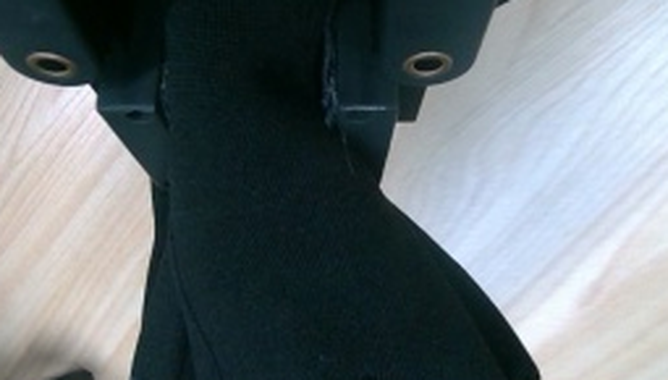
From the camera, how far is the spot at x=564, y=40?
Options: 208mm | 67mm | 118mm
208mm
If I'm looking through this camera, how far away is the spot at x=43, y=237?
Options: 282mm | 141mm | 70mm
282mm
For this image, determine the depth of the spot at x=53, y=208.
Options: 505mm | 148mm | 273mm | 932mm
273mm
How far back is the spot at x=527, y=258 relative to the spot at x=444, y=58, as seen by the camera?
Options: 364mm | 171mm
171mm
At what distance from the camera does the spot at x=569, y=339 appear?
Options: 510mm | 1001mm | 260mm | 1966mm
260mm
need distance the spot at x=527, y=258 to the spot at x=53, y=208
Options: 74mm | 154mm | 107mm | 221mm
221mm
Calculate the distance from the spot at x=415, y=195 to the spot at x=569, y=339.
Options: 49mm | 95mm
95mm
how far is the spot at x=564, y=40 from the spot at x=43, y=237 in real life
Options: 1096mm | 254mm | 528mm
254mm
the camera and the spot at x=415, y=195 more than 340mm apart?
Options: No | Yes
No
